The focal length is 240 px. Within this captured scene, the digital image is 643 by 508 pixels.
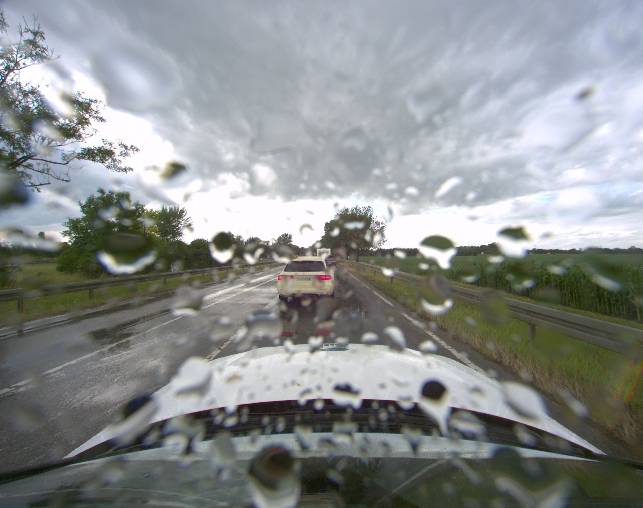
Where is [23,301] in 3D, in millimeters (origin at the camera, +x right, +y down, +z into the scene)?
(-8816, 1397, 7005)

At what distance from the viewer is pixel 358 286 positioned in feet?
36.9

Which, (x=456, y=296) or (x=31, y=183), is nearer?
(x=456, y=296)

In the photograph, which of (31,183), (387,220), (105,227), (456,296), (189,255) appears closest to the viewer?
(456,296)

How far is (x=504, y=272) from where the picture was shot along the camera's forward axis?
1469cm

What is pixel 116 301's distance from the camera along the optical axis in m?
8.67

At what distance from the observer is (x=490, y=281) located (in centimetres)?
1612

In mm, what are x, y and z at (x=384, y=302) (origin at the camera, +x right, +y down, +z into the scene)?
(1768, 1513, 7325)

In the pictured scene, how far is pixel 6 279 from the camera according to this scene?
1875 centimetres

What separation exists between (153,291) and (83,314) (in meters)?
3.86

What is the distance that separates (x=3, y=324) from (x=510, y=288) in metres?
20.5

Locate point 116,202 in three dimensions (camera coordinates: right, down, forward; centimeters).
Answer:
(-2241, -532, 2577)

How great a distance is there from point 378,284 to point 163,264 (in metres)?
33.0

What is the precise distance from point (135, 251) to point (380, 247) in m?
35.5

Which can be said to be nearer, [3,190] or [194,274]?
[3,190]

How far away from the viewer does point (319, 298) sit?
7003 millimetres

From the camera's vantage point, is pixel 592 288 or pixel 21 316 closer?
pixel 21 316

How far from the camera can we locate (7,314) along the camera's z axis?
6.83m

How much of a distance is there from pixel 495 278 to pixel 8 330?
20.8 meters

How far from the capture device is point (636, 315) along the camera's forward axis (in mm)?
8437

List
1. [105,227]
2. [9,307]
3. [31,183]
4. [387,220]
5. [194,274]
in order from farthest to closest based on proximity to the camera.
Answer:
1. [387,220]
2. [105,227]
3. [194,274]
4. [31,183]
5. [9,307]

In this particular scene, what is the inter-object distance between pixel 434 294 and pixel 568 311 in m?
5.36

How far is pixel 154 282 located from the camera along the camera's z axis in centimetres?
1389
